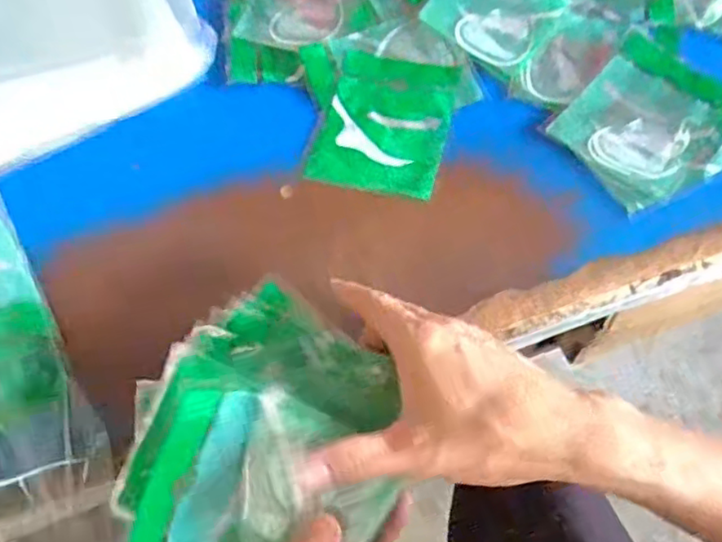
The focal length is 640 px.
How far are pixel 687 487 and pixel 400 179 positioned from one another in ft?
0.95

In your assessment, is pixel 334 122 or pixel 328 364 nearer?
pixel 328 364

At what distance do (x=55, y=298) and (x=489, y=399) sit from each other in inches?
11.81

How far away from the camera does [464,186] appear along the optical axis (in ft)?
1.57

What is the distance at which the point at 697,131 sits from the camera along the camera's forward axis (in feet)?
1.61

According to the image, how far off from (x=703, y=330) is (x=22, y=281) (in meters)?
1.09

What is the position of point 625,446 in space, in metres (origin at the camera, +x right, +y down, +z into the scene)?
(0.121, 0.080, 0.286)

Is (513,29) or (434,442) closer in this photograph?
(434,442)

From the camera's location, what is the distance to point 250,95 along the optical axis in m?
0.54

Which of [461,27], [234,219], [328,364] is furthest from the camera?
[461,27]

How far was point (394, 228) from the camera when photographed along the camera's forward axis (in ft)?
1.55

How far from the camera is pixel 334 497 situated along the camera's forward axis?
33.1 centimetres

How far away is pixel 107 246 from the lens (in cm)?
45.9

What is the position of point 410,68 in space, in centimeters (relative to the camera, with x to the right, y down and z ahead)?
(4.2, -17.0, 53.5)

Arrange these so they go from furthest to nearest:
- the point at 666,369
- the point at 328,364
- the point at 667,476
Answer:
the point at 666,369 > the point at 328,364 > the point at 667,476

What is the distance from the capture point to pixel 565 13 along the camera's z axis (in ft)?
1.82

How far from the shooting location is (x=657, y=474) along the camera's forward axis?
282 millimetres

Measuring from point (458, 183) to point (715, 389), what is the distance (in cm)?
87.6

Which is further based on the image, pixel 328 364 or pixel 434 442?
pixel 328 364

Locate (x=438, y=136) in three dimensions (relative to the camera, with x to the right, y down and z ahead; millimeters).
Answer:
(61, -106, 501)

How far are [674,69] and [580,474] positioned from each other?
15.03 inches

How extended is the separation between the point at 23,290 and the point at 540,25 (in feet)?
1.51

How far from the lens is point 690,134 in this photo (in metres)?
0.49
